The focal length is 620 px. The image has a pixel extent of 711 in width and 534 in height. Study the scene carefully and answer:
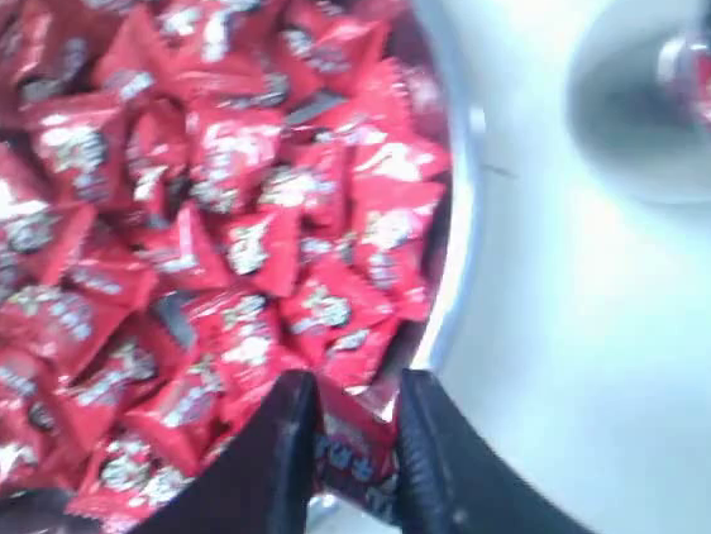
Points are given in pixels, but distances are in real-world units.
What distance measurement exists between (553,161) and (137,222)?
0.148 meters

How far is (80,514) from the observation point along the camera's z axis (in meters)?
0.201

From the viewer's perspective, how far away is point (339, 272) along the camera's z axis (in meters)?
0.197

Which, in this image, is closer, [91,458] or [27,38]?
[27,38]

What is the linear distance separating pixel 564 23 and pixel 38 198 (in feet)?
0.598

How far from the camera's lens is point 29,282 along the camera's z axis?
20.1 cm

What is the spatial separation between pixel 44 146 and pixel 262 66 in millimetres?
70

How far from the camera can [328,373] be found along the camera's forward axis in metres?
0.202

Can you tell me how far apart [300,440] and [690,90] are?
0.406ft

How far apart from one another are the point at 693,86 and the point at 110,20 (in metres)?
0.164

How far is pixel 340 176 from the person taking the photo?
7.89 inches

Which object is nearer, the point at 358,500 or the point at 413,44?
the point at 358,500

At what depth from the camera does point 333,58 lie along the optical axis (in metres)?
0.197

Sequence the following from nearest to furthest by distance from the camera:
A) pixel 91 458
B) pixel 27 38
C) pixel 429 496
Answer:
pixel 429 496, pixel 27 38, pixel 91 458

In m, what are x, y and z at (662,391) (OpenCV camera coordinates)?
(0.118, 0.048, 0.242)

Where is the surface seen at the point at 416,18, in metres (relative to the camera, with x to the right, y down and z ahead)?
(0.018, -0.072, 0.180)

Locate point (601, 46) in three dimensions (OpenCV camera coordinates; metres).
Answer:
(0.073, -0.066, 0.185)

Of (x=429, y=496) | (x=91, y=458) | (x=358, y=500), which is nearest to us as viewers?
(x=429, y=496)

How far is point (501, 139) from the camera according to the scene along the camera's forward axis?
0.223 metres

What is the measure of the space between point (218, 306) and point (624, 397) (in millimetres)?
157

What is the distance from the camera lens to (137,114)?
0.643 feet

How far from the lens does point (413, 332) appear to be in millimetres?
195

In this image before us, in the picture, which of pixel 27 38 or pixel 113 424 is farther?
pixel 113 424
